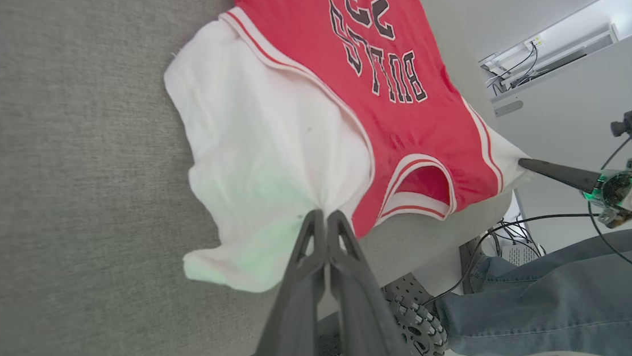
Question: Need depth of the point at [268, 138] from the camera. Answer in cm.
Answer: 12.1 cm.

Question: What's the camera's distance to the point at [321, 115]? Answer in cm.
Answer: 13.1 cm.

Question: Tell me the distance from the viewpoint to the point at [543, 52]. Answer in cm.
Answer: 143.2 cm.

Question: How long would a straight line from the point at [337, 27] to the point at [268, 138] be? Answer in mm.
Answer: 174 mm.

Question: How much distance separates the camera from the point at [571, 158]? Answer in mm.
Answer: 1149 mm.

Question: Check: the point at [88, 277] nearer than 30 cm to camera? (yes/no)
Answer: Yes.

